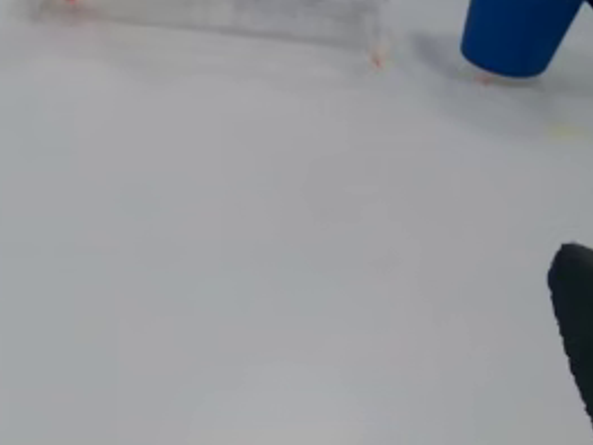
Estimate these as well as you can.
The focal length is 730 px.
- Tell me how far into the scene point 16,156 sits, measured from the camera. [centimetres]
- 37.6 cm
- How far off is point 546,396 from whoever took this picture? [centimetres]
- 30.6 cm
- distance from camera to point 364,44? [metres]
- 0.538 m
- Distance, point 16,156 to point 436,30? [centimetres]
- 33.9 cm
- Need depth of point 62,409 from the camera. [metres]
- 0.259 m
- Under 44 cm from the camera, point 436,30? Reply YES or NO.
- NO
